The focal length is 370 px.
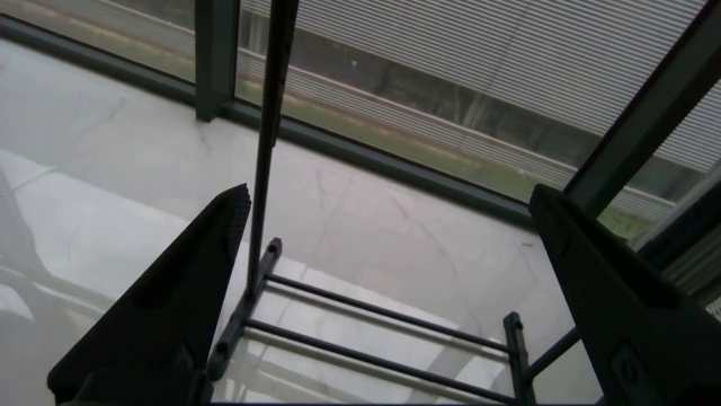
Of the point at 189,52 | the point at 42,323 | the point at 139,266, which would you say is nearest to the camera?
the point at 42,323

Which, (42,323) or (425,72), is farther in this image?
(425,72)

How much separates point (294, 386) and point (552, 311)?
2.705ft

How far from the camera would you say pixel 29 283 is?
2.580 ft

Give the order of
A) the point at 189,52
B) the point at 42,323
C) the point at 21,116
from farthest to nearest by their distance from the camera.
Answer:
the point at 189,52 > the point at 21,116 > the point at 42,323

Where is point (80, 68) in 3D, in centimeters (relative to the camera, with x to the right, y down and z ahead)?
(-108.4, -54.2, 145.1)

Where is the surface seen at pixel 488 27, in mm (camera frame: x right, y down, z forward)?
(429, -572, 1178)

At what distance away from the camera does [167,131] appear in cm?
129.2

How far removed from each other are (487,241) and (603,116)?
22.76 inches

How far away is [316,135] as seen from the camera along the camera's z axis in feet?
4.71

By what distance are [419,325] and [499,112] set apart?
0.81 m

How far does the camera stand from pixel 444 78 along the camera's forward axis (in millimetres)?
1288

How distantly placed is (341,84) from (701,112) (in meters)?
1.18

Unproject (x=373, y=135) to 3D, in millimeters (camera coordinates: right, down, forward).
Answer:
(72, -274, 1461)

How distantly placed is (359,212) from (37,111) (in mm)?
1103

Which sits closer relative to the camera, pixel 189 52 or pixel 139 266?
pixel 139 266

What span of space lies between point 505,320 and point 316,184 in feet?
2.41

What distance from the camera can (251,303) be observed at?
839mm

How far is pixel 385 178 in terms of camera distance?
1429mm

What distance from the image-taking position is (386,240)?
1.17 m

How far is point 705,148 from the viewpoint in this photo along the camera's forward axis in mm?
1206

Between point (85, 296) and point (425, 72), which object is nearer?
point (85, 296)

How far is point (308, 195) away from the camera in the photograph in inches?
48.70
